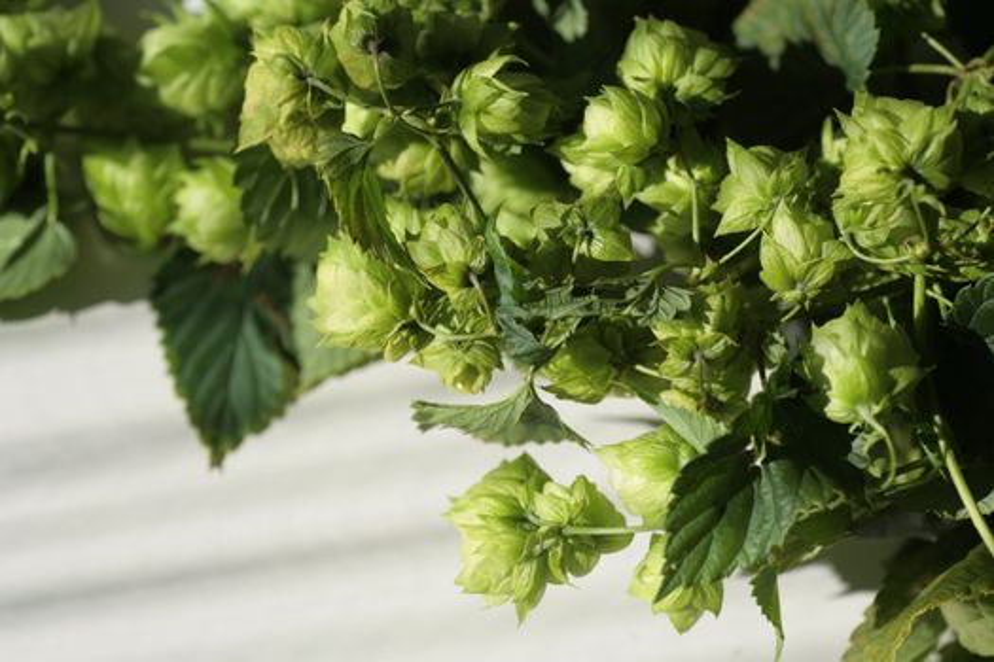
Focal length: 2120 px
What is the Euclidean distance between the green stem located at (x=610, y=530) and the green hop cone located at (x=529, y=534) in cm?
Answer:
2.1 centimeters
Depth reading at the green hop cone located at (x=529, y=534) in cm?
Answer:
54.2 centimeters
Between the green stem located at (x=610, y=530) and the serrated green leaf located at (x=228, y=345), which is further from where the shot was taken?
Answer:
the serrated green leaf
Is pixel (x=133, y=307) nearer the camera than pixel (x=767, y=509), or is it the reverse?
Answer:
pixel (x=767, y=509)
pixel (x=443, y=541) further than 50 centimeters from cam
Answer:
yes
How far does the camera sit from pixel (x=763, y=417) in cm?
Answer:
50.9 centimeters
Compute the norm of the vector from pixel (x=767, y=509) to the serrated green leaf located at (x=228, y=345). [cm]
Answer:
23.7 centimeters
